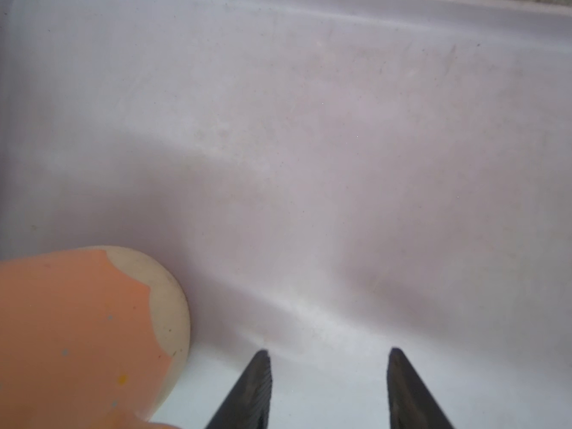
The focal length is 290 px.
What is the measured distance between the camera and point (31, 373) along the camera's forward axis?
0.10m

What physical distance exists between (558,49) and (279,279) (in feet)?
0.50

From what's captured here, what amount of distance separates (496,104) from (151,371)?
0.19 metres

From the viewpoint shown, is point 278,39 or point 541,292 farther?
point 278,39

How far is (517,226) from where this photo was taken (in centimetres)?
10.9

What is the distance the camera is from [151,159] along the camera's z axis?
0.17 m

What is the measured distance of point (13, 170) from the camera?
0.702 feet

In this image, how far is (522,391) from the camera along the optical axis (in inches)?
4.49

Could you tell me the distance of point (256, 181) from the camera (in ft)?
0.50

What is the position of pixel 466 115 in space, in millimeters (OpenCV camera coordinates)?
(78, -40, 113)

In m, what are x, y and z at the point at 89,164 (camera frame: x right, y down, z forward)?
(-0.115, -0.029, 0.191)

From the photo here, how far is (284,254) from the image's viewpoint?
0.490 ft

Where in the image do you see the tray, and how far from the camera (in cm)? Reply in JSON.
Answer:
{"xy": [359, 129], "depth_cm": 13.0}

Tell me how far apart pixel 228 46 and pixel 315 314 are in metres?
0.14

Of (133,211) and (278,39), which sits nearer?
(278,39)

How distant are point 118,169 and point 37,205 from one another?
0.221 ft

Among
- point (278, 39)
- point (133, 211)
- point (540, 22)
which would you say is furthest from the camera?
point (133, 211)

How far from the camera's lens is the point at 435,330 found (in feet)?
0.41
